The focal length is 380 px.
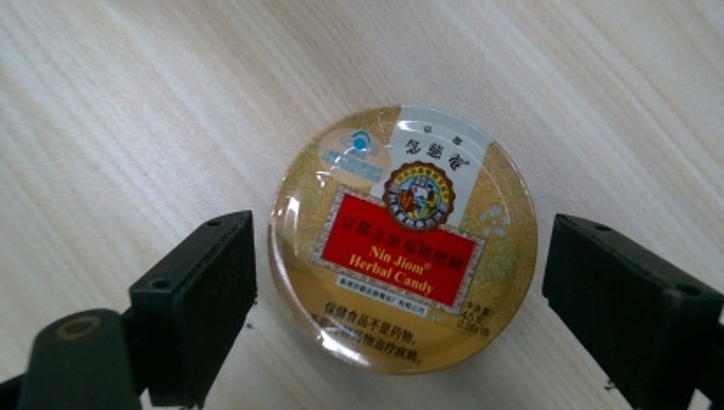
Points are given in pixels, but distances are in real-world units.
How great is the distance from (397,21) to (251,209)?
77mm

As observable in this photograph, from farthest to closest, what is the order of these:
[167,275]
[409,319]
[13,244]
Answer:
[13,244] → [409,319] → [167,275]

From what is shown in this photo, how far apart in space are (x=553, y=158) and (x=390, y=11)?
0.236 feet

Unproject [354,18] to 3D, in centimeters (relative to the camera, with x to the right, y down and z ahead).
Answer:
(-0.2, -6.1, 12.3)

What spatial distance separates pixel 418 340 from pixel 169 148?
0.312 ft

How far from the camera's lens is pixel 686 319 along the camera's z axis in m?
0.062

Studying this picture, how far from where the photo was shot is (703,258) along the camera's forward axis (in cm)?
12.6

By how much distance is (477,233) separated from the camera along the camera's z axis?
98 millimetres

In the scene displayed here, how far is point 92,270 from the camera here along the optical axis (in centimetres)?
12.0

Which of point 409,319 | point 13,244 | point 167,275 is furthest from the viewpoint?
point 13,244

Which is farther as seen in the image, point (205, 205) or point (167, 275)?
point (205, 205)

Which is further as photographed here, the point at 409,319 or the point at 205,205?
the point at 205,205

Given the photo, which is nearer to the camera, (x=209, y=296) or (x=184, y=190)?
(x=209, y=296)

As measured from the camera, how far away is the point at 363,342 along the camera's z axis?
3.80 inches

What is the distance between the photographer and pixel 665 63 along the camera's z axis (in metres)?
0.126

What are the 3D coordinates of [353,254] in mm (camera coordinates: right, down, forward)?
(-2, 13, 97)

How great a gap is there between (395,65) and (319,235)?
6.3 cm

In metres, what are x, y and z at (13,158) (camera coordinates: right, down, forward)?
(-0.109, -0.015, 0.119)

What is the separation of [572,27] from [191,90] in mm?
126

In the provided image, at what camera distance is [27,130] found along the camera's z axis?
0.390 ft

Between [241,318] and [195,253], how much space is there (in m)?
0.022

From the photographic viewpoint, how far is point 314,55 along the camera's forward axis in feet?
0.402

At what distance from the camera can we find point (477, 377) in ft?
0.403
